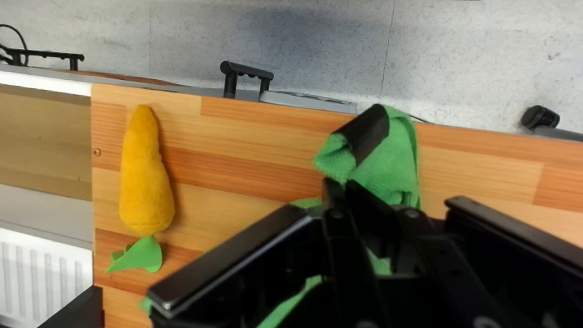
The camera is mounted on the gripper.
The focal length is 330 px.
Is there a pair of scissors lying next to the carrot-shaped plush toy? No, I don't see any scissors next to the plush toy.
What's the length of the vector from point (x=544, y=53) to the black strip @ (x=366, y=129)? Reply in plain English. It comes to 75.8 cm.
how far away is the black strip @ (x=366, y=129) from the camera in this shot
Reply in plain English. 17.1 cm, roughly.
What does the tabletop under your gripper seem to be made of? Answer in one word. Wood
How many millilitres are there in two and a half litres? There are 2,500 millilitres in two and a half litres.
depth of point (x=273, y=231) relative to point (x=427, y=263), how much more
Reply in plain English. About 2.3 cm further away.
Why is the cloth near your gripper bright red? The cloth near my gripper is actually green, not red.
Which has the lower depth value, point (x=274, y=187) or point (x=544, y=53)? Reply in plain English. Point (x=274, y=187) is closest.
